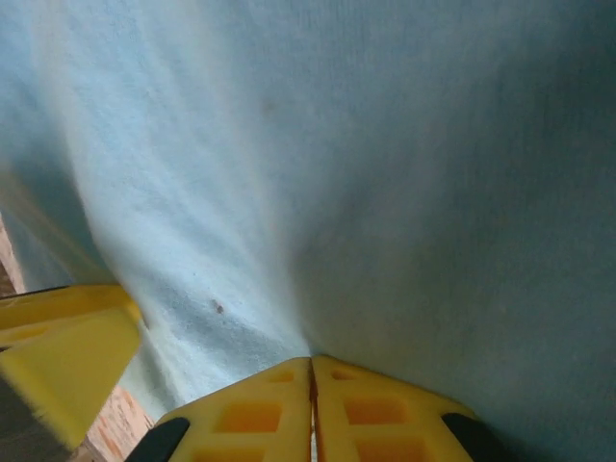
Question: From the camera, how far is the blue cloth at pixel <385, 192>, in meters?
Answer: 0.066

Question: Which would the camera see as farther away: point <150, 236> or point <237, 199>?
Answer: point <150, 236>

Question: What's the difference between how far point <16, 134> is and how far point <376, 208> is from the camera, in meters?
Answer: 0.100

Question: Distance of point <87, 343> from the lens, in meters?
Answer: 0.114

Question: Checking: how far is point <81, 367> from the blue cloth at pixel <385, 192>, in meters?
Answer: 0.104

Question: Figure out whether point <338, 269> or point <81, 367> is nearer the camera.
Answer: point <338, 269>

Question: How far are point <16, 134> and point <338, 269> from each other, in meters?
Answer: 0.173

